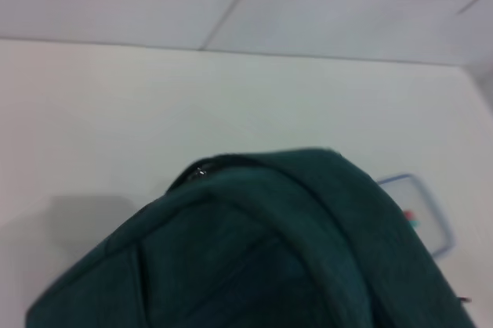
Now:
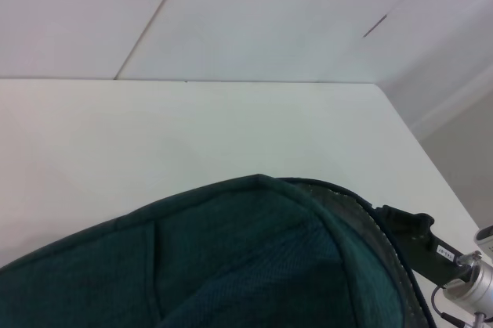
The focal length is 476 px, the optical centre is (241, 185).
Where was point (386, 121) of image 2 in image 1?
[469, 106]
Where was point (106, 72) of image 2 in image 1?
[191, 43]
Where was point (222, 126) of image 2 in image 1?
[300, 102]
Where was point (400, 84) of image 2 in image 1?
[484, 67]
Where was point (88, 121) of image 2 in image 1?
[172, 91]
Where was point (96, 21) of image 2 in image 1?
out of view
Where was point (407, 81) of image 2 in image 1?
[492, 64]
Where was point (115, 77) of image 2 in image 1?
[199, 48]
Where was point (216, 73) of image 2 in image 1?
[297, 47]
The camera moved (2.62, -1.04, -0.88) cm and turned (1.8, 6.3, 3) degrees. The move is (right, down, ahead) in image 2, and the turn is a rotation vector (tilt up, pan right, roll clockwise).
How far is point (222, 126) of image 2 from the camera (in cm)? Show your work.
Match in image 1: (300, 102)
Lens distortion: small
Corrected for the turn = (300, 102) rotated by (-1.8, -6.3, -3) degrees = (243, 116)
Shift in x = 243 - 222 = 21 px
Pixels from centre = 243 - 241 = 2 px
Depth = (focal length * move right - pixels from centre * move ahead) / shift = (476 * 2.62 - 2 * (-0.88)) / 21 = (1247.12 - (-1.76)) / 21 = 1248.88 / 21 = 59.5 cm
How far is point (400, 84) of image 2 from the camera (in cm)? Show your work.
Match in image 1: (484, 67)
Lens distortion: small
Corrected for the turn = (484, 67) rotated by (-1.8, -6.3, -3) degrees = (414, 77)
Shift in x = 414 - 400 = 14 px
Pixels from centre = 414 - 241 = 173 px
Depth = (focal length * move right - pixels from centre * move ahead) / shift = (476 * 2.62 - 173 * (-0.88)) / 14 = (1247.12 - (-152.24)) / 14 = 1399.36 / 14 = 100.0 cm
